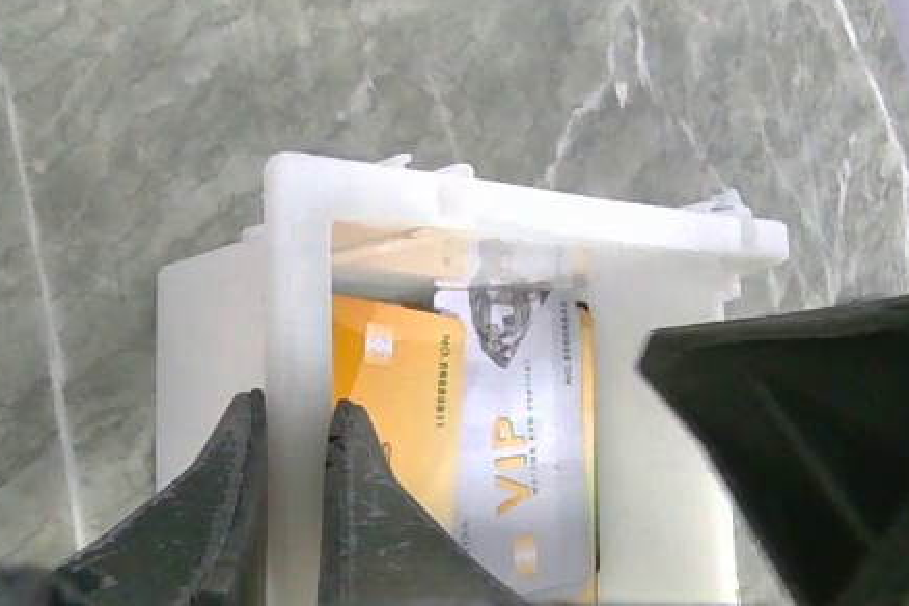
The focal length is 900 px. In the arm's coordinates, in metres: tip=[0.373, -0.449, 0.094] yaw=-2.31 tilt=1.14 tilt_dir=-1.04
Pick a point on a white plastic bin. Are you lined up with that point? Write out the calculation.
White plastic bin: pixel (384, 229)
Spot straight below the gripper: (170, 427)
Gap right in the image ≈ 0.010 m
Gap up in the image ≈ 0.032 m
Image right, in the arm's axes = (cos(yaw), sin(yaw)) = (cos(-2.31), sin(-2.31)) = (-0.674, -0.739)
Image up, in the arm's axes = (-sin(yaw), cos(yaw)) = (0.739, -0.674)
Move = gap right · image right + gap up · image up = 0.010 · (-0.674, -0.739) + 0.032 · (0.739, -0.674) = (0.017, -0.029) m
Target = tip + move = (0.373, -0.449) + (0.017, -0.029) = (0.390, -0.478) m
Distance to move = √(0.017² + (-0.029)²) = 0.034 m
Lined up (within 0.02 m)? 0.034 ≥ 0.02, so no
